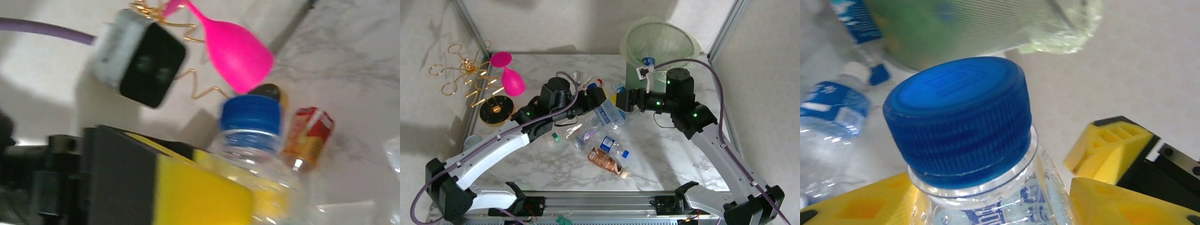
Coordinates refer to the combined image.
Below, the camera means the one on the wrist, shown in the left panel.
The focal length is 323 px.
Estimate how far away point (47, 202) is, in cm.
13.9
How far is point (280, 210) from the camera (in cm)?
12.8
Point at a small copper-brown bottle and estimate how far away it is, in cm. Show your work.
Pixel: (306, 132)
Edge pixels: (289, 130), (323, 146)
Span in pixels = √((323 − 289)² + (146 − 130)²) = 38 px
Actual span ≈ 5.7 cm
Depth = focal length × actual span ÷ span in pixels = 323 × 5.7 ÷ 38 = 48.5 cm
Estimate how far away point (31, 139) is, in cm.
64.6
